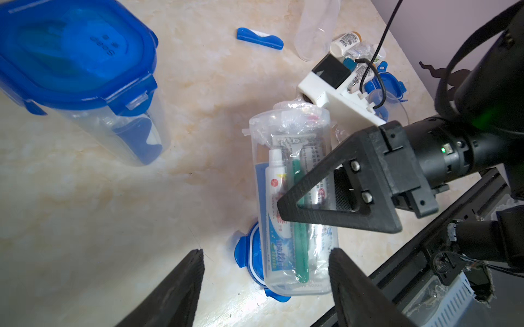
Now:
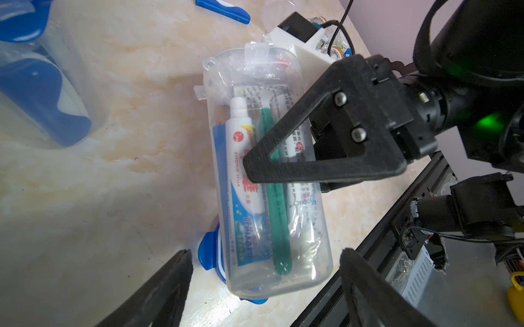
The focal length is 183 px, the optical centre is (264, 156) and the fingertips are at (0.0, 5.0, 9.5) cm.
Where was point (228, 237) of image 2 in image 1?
[265, 251]
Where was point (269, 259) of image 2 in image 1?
[293, 270]
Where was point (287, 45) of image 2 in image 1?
[319, 91]
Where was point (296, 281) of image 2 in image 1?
[314, 286]
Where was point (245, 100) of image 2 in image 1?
[280, 151]
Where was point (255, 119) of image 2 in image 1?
[287, 167]
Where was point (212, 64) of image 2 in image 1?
[256, 122]
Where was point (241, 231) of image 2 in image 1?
[274, 249]
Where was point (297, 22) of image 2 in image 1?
[330, 66]
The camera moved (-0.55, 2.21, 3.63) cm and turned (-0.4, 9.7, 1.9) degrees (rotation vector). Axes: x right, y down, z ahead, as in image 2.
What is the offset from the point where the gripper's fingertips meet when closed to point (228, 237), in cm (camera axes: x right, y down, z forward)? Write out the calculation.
Match in image 1: (265, 251)
Lens distortion: small, but non-square pixels can throw off triangulation
Estimated depth ≈ 10.4 cm
Right of the camera ≈ -2.1 cm
Down from the camera ≈ 4.3 cm
From the fingertips = (right, down, depth) - fingertips = (-2.1, 4.3, 10.4) - (0.0, 5.0, 9.5) = (-2.1, -0.7, 0.9) cm
Is that point where the fingertips would close? maybe
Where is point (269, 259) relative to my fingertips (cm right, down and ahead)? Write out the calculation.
Match in image 1: (293, 270)
Lens distortion: small
Without the rotation = (293, 270) rotated by (0.4, -9.7, -1.9) degrees = (265, 266)
Parallax in y = 266 - 259 = 7 px, too small to triangulate
Estimated depth ≈ 9.9 cm
Right of the camera ≈ 0.3 cm
Down from the camera ≈ 5.2 cm
From the fingertips = (right, down, depth) - fingertips = (0.3, 5.2, 9.9) - (0.0, 5.0, 9.5) = (0.3, 0.2, 0.4) cm
Is that point where the fingertips would close? yes
